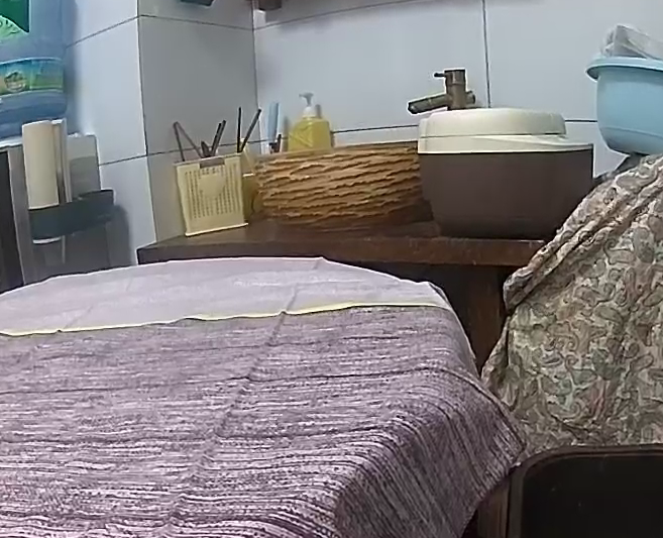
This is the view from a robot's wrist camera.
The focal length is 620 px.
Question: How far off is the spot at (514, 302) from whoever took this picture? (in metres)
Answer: Depth: 0.876 metres.

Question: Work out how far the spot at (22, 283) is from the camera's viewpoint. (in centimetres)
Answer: Looks like 114.7 centimetres.

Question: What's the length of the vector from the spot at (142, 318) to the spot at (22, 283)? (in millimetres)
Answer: About 678 millimetres, straight-line.

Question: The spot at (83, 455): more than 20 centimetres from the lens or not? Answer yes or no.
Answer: Yes.

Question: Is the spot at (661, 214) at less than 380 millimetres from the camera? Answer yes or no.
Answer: No.

